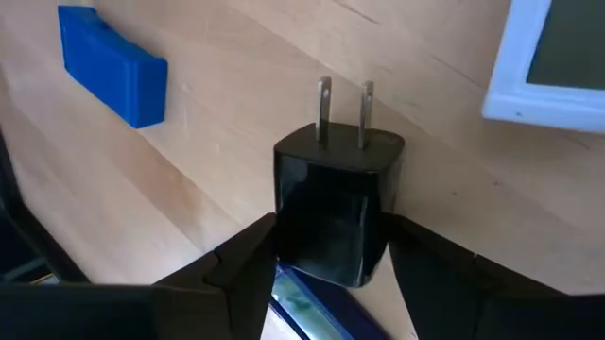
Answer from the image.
> how far away is the prongs located at (364, 118) from the black plug adapter located at (333, 204)
I need it in mm.
The distance of the black plug adapter located at (333, 204) from the prongs located at (364, 118) is about 25 mm.
> Is the blue block located at (112, 64) farther from the camera than the prongs located at (364, 118), or is it the other way around?
From the camera's viewpoint, the farther of the blue block located at (112, 64) and the prongs located at (364, 118) is the blue block.
> the depth at the black plug adapter located at (333, 204) in mm?
The z-distance from the camera to the black plug adapter located at (333, 204) is 82 mm.
> depth from camera for point (163, 242)
I need it in mm.
The photo places point (163, 242) at a depth of 194 mm.
> Give the range difference of point (33, 123) relative to point (177, 72). I need it in mm.
The range offset of point (33, 123) beyond point (177, 72) is 112 mm.
> between point (397, 125) and point (228, 142) which is further from camera
Measured from the camera, the farther of point (397, 125) and point (228, 142) is point (228, 142).
> Please tell me the depth of point (520, 244) as seen from the camera. I need it in mm.
The distance between the lens and point (520, 244) is 81 mm.
